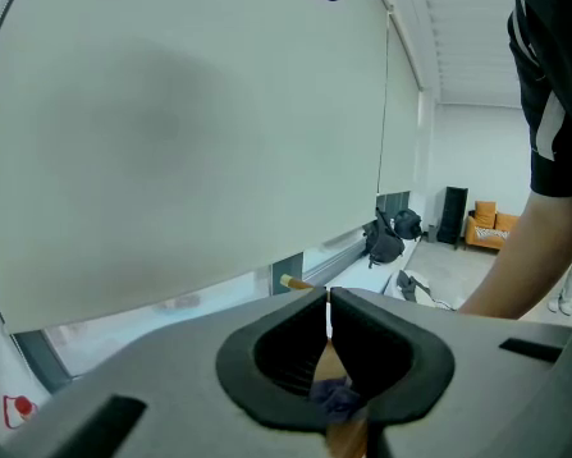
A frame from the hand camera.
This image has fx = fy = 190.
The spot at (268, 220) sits 0.619 m from the camera.
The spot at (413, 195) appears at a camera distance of 2.474 m.
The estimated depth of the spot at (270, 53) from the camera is 0.441 m.
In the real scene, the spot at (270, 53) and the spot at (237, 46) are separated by 0.118 m, point to point.
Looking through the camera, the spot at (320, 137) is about 0.697 m away.
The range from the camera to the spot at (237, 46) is 0.375 m.
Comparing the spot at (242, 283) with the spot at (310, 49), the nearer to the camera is the spot at (310, 49).
